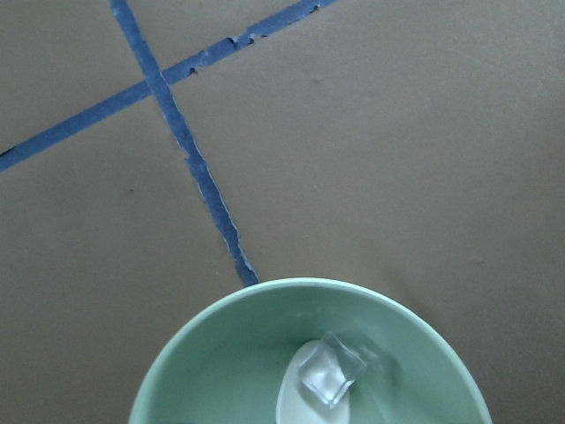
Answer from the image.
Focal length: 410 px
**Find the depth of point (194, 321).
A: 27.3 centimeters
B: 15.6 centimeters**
B

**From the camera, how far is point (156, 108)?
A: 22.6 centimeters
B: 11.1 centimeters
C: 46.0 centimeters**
A

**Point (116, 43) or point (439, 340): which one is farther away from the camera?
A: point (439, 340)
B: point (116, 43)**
B

